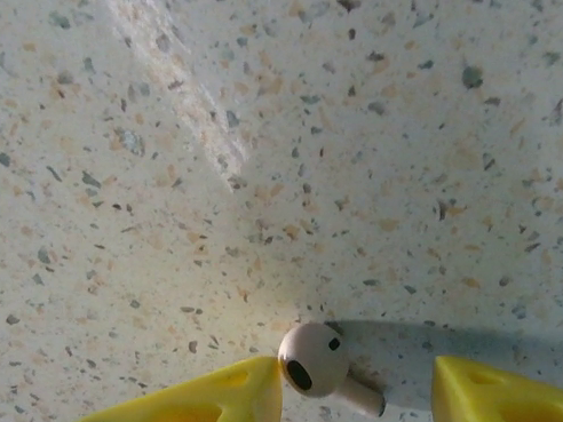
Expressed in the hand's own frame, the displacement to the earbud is 0.9 centimeters left, 0.5 centimeters up and 0.2 centimeters forward.
